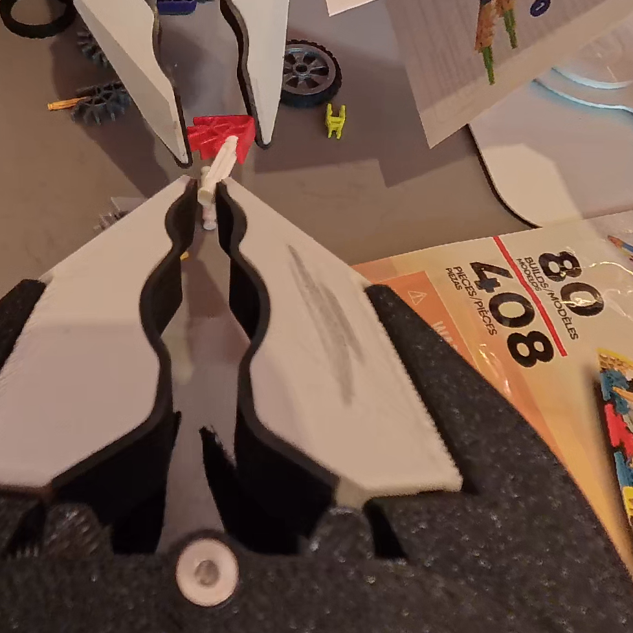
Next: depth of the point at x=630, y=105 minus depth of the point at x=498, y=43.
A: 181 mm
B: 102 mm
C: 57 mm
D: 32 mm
B
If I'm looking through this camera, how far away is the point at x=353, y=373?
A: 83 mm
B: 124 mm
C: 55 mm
A
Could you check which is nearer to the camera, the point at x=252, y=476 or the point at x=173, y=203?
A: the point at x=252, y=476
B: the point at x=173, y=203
A
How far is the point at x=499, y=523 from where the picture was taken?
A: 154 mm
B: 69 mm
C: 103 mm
B
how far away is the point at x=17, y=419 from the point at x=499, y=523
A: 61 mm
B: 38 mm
A
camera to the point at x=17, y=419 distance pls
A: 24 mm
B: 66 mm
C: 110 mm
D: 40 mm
B
